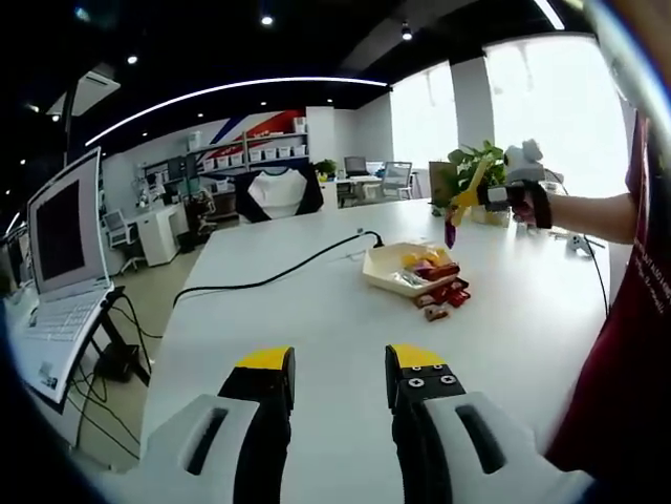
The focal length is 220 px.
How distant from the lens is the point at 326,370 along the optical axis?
252 mm

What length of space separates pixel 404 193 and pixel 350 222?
75.36 inches

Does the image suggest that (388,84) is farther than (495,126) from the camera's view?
Yes

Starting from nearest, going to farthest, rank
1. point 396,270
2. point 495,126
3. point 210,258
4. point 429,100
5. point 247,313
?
1. point 247,313
2. point 396,270
3. point 210,258
4. point 495,126
5. point 429,100

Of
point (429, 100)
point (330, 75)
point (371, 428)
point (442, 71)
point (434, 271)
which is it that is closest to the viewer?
point (371, 428)

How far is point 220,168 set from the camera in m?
4.009

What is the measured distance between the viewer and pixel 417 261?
0.464 meters

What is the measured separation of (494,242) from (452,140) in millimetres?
2690

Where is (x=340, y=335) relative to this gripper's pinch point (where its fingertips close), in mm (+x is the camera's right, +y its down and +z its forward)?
(0, 77, 188)

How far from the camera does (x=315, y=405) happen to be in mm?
201

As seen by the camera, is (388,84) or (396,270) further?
(388,84)

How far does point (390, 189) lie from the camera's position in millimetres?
2757

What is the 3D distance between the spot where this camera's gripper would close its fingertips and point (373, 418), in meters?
0.146

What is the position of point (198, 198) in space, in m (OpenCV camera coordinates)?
(-2.495, -0.879, 3.193)

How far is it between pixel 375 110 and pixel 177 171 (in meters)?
4.001

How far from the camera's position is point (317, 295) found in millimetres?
417

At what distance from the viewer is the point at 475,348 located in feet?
0.825

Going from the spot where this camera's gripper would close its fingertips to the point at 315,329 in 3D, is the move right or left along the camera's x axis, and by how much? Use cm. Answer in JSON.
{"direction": "left", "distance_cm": 3.9}

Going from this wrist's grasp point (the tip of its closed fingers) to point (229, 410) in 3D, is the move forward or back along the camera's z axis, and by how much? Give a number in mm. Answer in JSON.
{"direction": "back", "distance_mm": 75}

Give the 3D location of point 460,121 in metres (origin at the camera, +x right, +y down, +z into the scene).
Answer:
(1.575, -1.694, 2.250)

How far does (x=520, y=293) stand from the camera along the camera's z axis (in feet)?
1.128

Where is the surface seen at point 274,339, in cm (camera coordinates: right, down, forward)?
(-10.3, 13.7, 30.6)

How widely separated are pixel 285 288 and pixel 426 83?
374.9cm

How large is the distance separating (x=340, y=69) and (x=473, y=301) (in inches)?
161.12

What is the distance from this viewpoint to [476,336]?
0.271 metres

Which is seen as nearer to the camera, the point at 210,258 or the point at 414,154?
the point at 210,258

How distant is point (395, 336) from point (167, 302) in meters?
2.208
